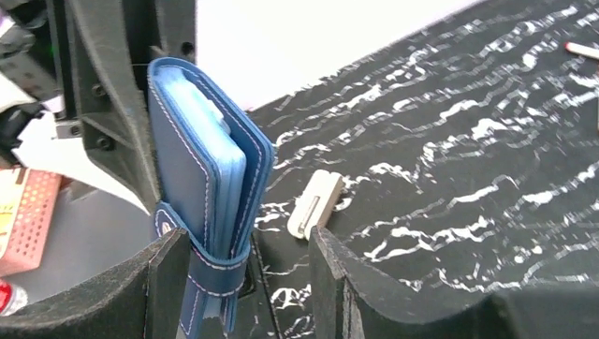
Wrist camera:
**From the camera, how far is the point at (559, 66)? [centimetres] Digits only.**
60.0

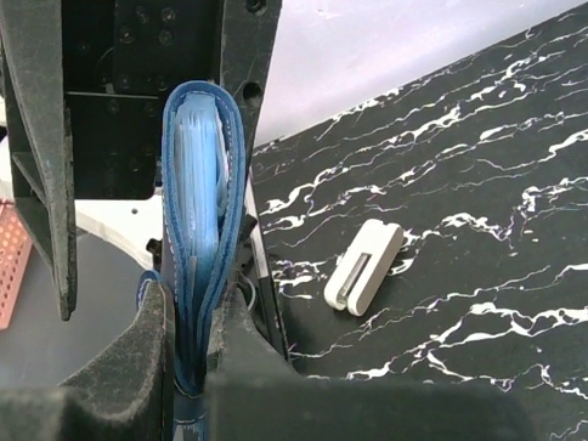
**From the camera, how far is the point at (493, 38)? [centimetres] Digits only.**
72.5

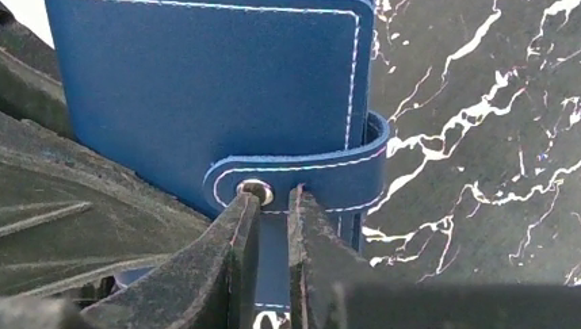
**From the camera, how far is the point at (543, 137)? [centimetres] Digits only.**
39.1

